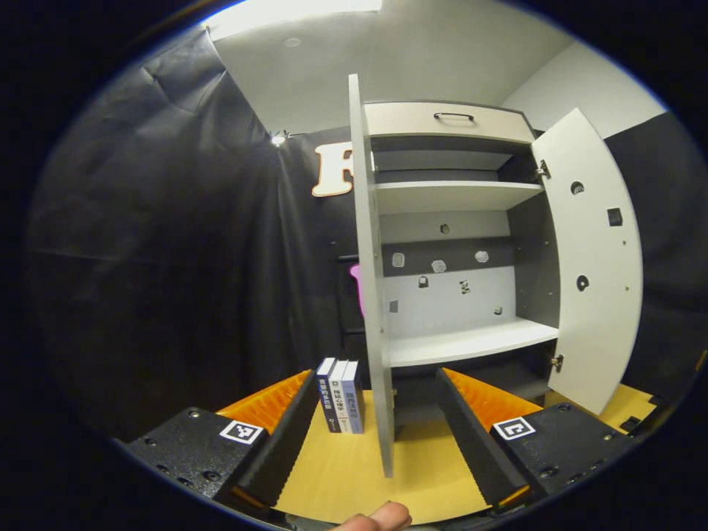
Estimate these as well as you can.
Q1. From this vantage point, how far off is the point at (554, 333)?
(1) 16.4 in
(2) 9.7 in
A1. 1

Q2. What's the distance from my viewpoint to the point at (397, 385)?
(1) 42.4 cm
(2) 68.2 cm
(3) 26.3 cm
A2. 2

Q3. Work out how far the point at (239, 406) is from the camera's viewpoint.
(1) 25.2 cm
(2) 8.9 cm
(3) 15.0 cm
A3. 2

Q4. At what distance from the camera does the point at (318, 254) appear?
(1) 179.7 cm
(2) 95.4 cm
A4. 2

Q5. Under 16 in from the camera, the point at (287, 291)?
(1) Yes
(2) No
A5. 2

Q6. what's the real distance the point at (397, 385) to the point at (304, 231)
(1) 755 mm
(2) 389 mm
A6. 1

